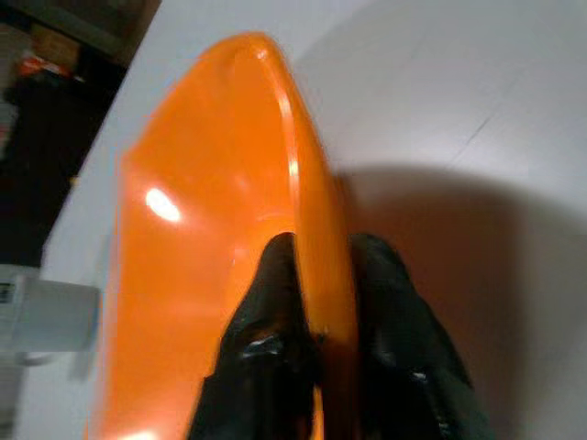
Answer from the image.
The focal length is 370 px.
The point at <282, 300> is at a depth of 6cm.
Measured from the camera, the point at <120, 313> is 20cm away.
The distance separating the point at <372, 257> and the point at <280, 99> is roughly 4cm.
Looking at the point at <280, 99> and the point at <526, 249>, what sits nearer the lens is the point at <280, 99>.
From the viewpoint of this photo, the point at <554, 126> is 10cm away.
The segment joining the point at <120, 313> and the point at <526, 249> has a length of 19cm.
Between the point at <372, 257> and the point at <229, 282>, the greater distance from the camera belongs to the point at <229, 282>.
